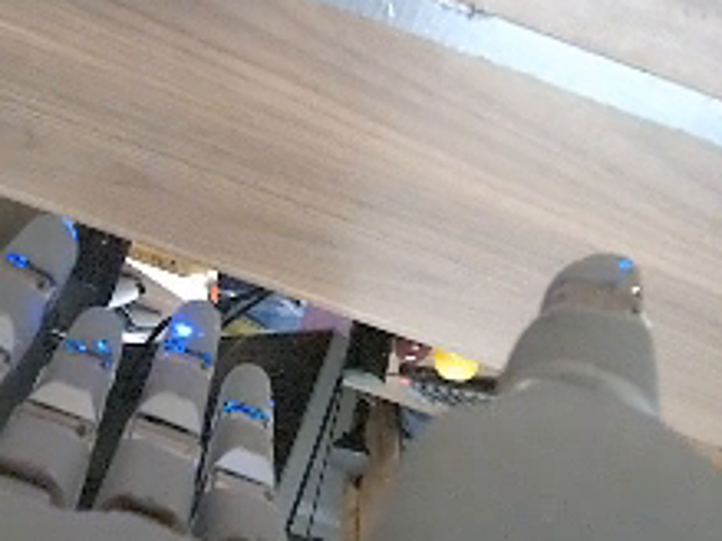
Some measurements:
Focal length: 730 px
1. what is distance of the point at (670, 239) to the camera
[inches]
13.2 inches
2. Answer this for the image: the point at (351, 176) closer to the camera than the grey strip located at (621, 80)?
Nope
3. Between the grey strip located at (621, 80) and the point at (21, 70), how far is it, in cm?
25.9 centimeters
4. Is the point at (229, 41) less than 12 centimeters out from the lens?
Nope
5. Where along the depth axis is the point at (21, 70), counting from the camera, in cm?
33.7 centimeters
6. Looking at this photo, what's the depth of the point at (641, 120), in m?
0.279 meters
